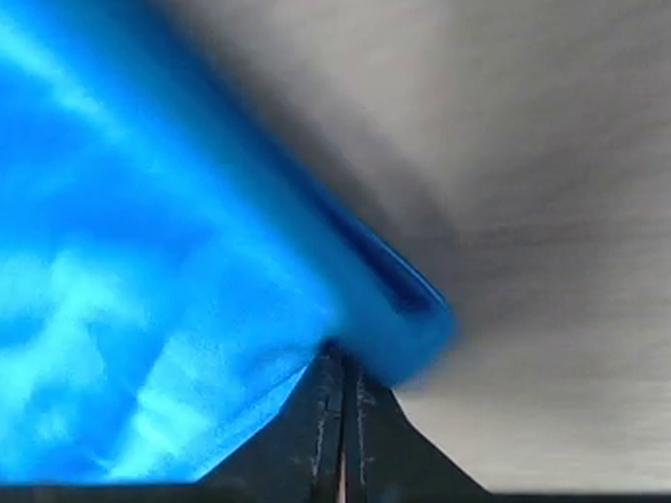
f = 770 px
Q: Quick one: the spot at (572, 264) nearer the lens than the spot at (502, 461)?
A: Yes
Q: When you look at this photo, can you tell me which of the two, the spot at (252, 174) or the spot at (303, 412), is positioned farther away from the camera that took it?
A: The spot at (252, 174)
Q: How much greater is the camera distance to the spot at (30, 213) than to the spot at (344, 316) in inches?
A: 1.1 in
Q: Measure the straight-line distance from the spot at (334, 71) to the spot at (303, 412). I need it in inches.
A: 2.1 in
